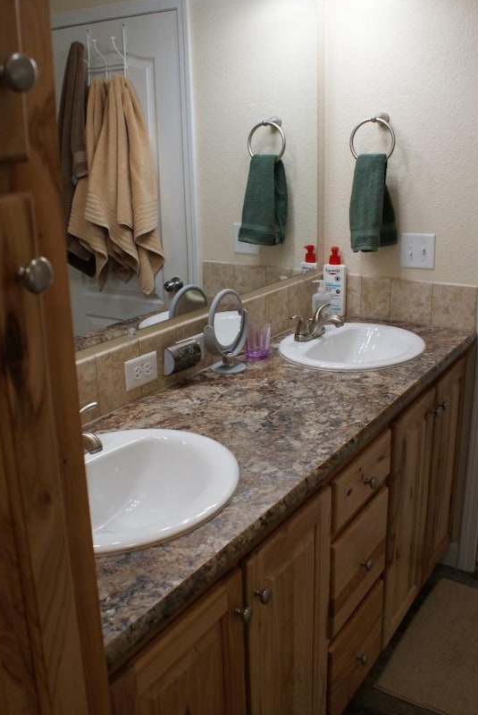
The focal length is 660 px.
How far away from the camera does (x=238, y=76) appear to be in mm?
1973

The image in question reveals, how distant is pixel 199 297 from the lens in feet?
6.18

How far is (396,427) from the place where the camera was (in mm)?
1726

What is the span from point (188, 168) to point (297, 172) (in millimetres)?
599

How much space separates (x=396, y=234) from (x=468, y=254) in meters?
0.25

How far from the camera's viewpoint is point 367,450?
1577 mm

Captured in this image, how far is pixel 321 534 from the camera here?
1405mm

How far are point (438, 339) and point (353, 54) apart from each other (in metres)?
1.00

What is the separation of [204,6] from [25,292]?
59.1 inches

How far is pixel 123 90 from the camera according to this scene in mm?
1534

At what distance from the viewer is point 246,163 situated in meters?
2.06

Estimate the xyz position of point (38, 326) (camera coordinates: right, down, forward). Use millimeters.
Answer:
(-180, -28, 595)

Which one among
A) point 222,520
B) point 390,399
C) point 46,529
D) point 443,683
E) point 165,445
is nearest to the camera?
point 46,529

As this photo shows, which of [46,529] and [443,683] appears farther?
[443,683]

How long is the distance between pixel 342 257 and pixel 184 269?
2.66 ft

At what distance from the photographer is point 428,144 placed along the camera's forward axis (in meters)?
2.15

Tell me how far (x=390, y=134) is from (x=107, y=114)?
3.61 feet

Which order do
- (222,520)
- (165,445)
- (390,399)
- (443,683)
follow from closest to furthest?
1. (222,520)
2. (165,445)
3. (390,399)
4. (443,683)

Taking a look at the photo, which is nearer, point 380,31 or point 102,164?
point 102,164

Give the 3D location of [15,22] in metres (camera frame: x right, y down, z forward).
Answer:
(-0.18, -0.27, 0.53)

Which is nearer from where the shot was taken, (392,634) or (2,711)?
(2,711)

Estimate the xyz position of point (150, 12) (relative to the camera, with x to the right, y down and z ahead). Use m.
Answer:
(-0.22, -0.85, 1.60)

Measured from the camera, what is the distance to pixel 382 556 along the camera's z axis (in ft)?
5.97
